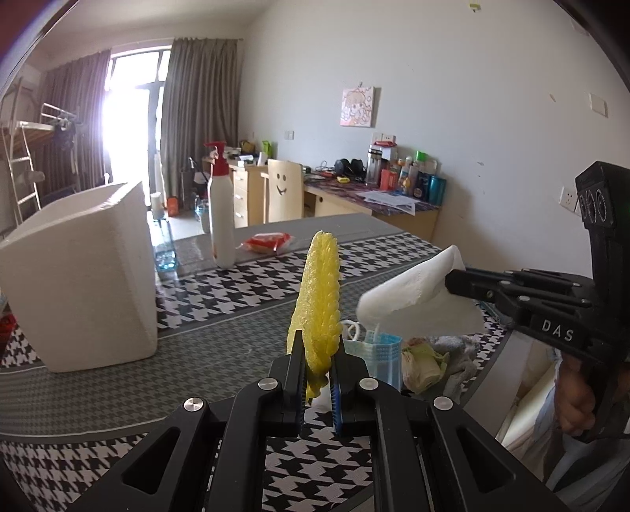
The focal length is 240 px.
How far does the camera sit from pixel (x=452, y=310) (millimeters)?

About 165 mm

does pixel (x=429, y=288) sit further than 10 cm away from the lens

Yep

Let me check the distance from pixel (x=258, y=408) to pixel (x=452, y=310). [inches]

About 6.3 in

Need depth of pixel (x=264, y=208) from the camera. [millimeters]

About 1523 mm

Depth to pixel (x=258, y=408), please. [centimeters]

About 6.3 cm

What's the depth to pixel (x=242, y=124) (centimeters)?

About 290.1 cm

